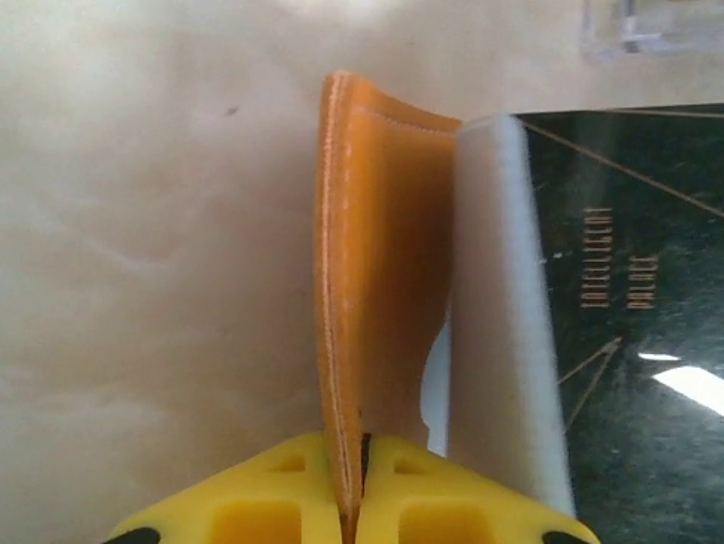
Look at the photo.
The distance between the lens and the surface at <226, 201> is 9.1 cm.
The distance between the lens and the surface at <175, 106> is 8.2 cm.
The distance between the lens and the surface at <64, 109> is 7.4 cm.
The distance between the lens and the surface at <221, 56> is 8.5 cm.
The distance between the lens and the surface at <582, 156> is 8.1 cm.
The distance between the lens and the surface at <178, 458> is 9.5 cm.
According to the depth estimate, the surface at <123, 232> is 8.2 cm from the camera.
